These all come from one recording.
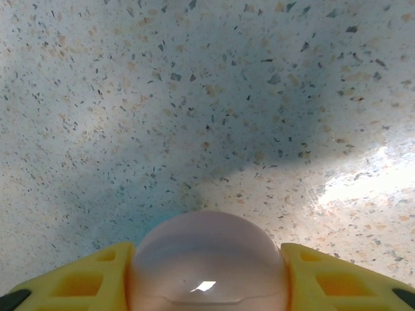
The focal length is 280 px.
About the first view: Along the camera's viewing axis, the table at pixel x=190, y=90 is 11.5 centimeters out.
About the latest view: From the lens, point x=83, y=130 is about 15.4 centimeters away.
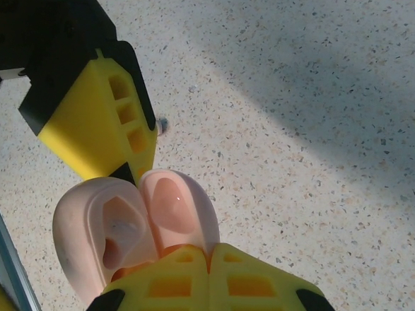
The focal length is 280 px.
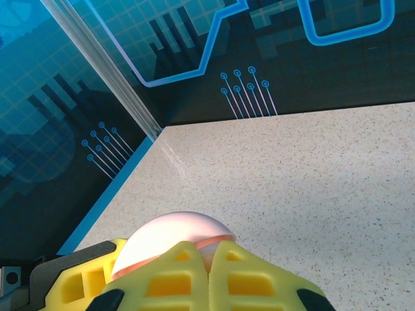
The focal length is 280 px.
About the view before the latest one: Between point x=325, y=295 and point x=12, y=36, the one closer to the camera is point x=12, y=36.
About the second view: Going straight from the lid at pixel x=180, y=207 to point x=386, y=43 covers 21.0 centimeters.
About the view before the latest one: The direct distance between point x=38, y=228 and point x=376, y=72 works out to 37.0 centimeters.
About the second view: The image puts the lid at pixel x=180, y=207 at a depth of 8.8 centimeters.
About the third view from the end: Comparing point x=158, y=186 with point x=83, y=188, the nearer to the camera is point x=158, y=186.
